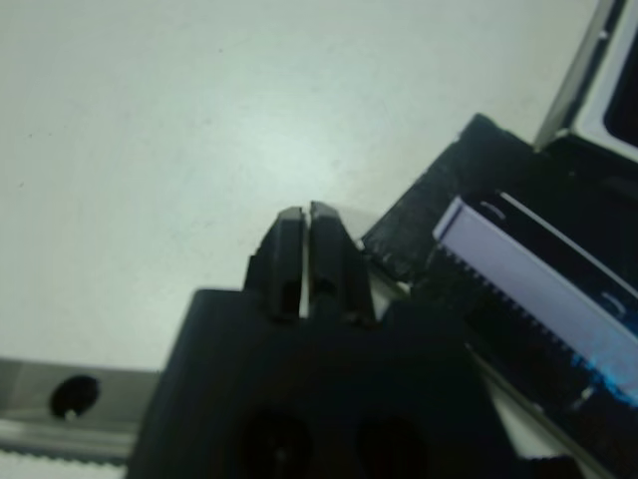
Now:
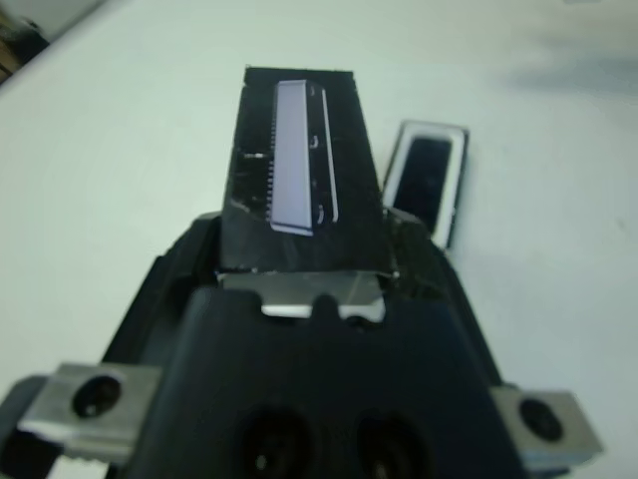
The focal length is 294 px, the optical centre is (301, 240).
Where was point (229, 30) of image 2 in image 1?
out of view
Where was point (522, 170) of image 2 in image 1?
out of view
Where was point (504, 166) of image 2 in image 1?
out of view
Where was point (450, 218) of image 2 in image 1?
out of view
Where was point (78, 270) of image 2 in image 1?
[22, 137]
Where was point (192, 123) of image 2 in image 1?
out of view
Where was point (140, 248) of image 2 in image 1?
[104, 110]
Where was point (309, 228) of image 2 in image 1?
moved
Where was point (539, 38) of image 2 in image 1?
out of view
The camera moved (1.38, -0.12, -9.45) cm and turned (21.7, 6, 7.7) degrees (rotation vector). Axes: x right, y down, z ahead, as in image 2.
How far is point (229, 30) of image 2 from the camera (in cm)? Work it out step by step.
Same point in image 1: out of view, so can't triangulate
Depth by eye ≈ 41.5 cm
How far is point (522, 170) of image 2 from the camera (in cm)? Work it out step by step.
Same point in image 1: out of view, so can't triangulate
Depth by eye ≈ 22.6 cm
